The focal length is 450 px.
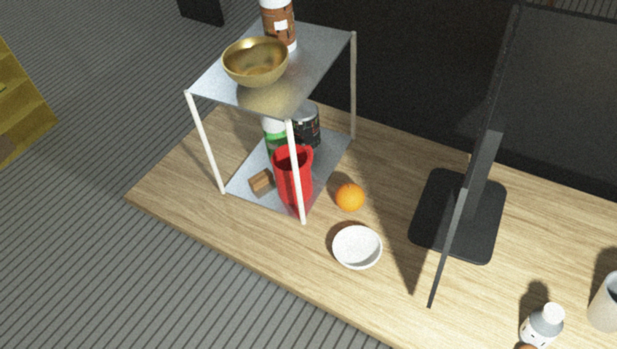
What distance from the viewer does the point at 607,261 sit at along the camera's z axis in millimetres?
864

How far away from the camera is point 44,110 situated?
7.259 ft

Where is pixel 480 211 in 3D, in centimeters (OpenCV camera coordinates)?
(36.7, 7.8, 94.9)

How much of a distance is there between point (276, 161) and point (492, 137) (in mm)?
447

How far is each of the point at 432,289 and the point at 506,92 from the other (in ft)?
2.047

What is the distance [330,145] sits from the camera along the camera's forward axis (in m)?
1.114

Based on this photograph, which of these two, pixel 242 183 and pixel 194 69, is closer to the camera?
pixel 242 183

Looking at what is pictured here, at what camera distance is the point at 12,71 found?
6.777 ft

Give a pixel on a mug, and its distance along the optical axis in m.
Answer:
(287, 177), 0.930 m

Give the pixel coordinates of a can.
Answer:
(307, 125)

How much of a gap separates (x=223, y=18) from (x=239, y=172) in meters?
1.972

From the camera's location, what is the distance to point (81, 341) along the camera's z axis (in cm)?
149.3

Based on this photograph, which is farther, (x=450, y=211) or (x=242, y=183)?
(x=242, y=183)

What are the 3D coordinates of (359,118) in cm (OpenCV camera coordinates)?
(13.4, -14.9, 117.8)

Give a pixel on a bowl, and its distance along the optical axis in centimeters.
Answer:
(357, 247), 92.2 centimeters

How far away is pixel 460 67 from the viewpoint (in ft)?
3.677

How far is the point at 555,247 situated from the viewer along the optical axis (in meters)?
0.892

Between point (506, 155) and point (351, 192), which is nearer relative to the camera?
point (351, 192)

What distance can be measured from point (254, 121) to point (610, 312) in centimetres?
87.6

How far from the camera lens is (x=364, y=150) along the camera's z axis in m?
1.103

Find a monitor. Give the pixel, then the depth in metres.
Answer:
(447, 187), 0.996 metres
